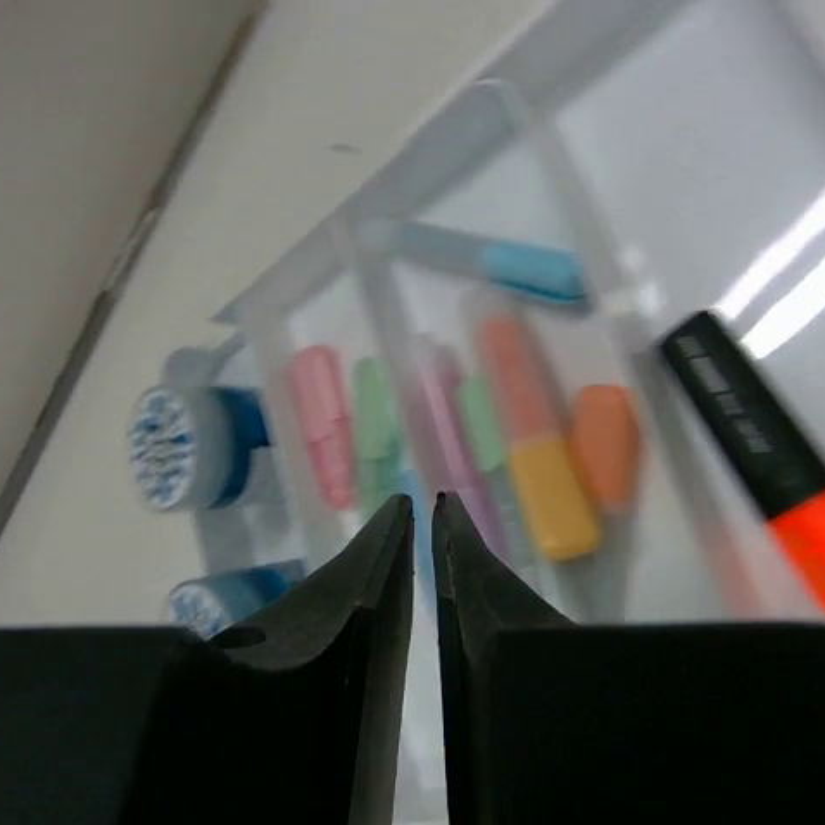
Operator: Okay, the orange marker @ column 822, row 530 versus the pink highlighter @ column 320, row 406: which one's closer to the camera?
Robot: The orange marker.
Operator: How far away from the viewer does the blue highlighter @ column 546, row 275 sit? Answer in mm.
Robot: About 266 millimetres.
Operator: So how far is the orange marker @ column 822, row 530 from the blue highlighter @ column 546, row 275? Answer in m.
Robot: About 0.13 metres.
